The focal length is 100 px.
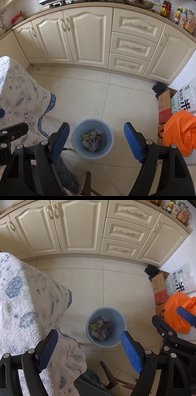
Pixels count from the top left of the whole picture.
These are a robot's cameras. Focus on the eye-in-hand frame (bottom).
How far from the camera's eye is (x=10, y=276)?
0.115 metres

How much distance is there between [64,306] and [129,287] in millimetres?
815

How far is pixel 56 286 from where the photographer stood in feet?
0.772

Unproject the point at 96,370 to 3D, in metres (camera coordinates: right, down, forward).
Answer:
(0.003, 0.598, 0.638)

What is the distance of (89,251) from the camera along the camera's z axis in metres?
0.910

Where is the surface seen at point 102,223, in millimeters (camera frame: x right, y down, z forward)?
(50, -595, 602)

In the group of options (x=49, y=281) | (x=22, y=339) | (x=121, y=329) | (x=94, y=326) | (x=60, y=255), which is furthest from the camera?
(x=60, y=255)

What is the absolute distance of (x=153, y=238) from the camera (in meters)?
0.676

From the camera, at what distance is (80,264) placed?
0.979m

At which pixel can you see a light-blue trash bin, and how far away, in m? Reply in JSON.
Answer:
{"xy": [121, 321], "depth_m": 0.592}

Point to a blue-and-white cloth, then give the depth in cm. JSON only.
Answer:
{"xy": [10, 298], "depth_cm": 10.2}

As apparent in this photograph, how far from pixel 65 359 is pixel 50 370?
0.090 metres

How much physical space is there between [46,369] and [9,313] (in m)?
0.094

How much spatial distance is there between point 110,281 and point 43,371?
0.923 metres

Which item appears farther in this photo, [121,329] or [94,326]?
[94,326]

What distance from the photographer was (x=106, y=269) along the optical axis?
996 millimetres

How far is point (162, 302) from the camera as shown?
0.828 m

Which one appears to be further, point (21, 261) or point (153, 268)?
point (153, 268)

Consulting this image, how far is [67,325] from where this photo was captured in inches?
29.57
